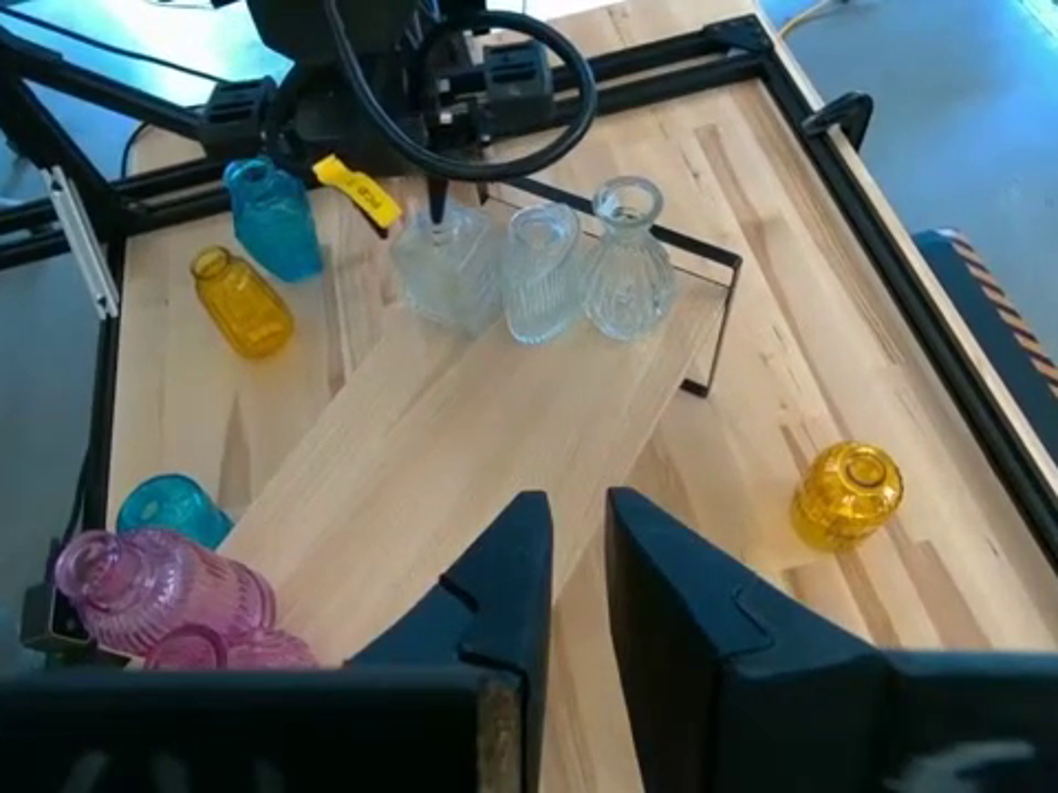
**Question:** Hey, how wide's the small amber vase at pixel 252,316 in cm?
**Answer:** 5.5 cm

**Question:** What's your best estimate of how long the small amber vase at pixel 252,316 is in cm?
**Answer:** 11.3 cm

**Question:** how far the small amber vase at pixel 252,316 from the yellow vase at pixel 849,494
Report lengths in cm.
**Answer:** 51.2 cm

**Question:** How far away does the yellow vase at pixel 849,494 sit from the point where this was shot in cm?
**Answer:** 46.8 cm

